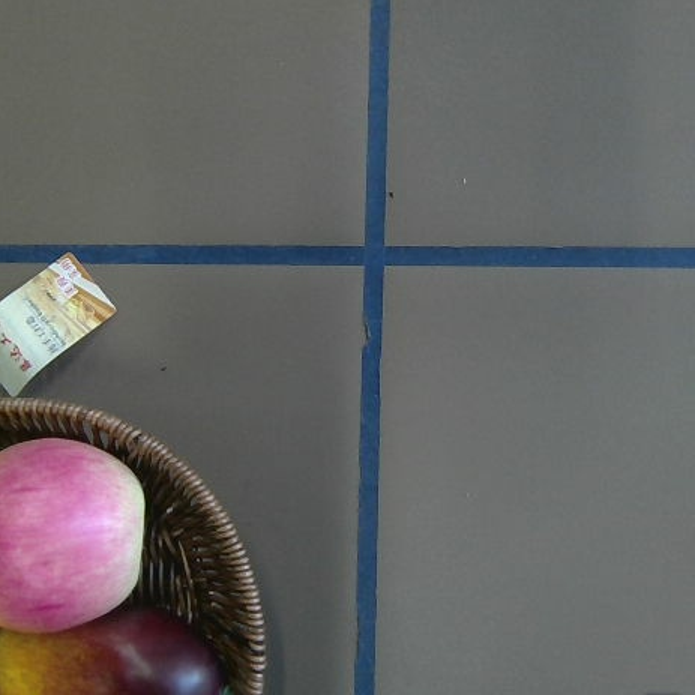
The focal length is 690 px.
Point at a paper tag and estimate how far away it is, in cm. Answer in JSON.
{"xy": [41, 321], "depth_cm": 36.5}
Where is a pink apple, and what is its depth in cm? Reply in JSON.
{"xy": [53, 532], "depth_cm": 28.2}
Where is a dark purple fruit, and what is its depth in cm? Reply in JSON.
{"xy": [135, 656], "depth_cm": 30.7}
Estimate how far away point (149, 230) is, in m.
0.37
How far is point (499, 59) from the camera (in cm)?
35.2
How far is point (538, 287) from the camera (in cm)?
34.8
